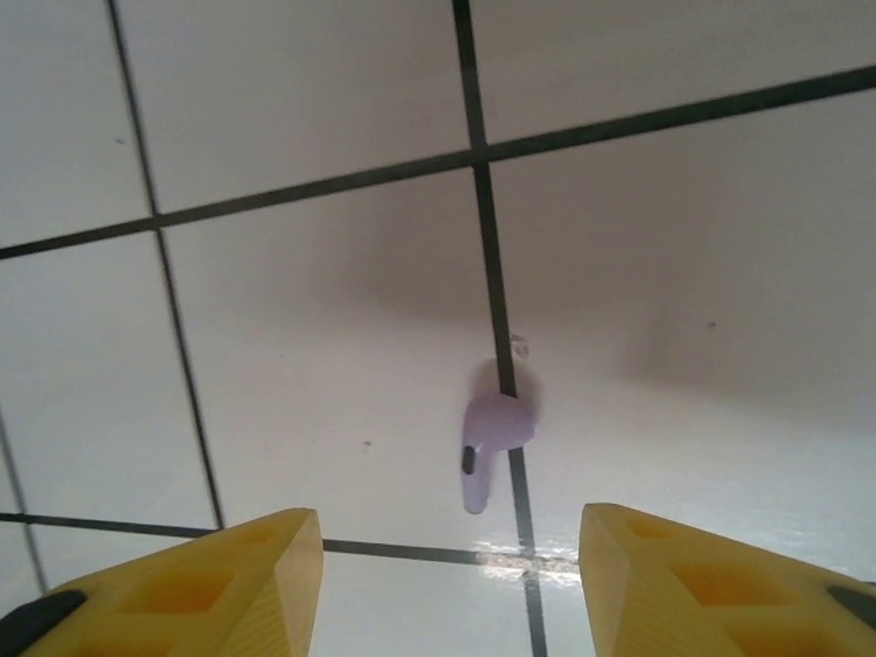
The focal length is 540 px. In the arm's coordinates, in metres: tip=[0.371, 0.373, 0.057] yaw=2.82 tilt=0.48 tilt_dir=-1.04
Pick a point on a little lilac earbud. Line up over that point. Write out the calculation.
Little lilac earbud: at (490, 435)
Spot straight below the gripper: (510, 451)
Error right in the image ≈ -0.004 m
Error up in the image ≈ 0.004 m
Image right, in the arm's axes = (cos(yaw), sin(yaw)) = (cos(2.82), sin(2.82)) = (-0.949, 0.316)
Image up, in the arm's axes = (-sin(yaw), cos(yaw)) = (-0.316, -0.949)
Move = error right × image right + error up × image up = -0.004 × (-0.949, 0.316) + 0.004 × (-0.316, -0.949) = (0.003, -0.005) m
Target = tip + move = (0.371, 0.373) + (0.003, -0.005) = (0.374, 0.368) m
Length of the move = √(0.003² + (-0.005)²) = 0.006 m
Lined up already (within 0.02 m)? 0.006 < 0.02, so yes
